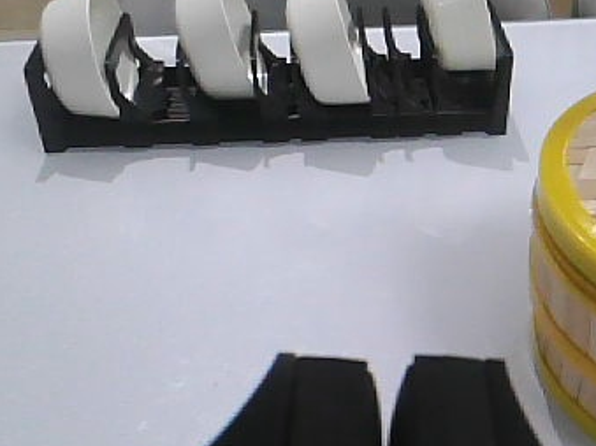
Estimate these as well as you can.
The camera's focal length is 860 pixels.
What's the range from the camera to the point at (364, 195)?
691 mm.
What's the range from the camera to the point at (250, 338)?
570 mm.
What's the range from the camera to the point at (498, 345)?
550 mm.
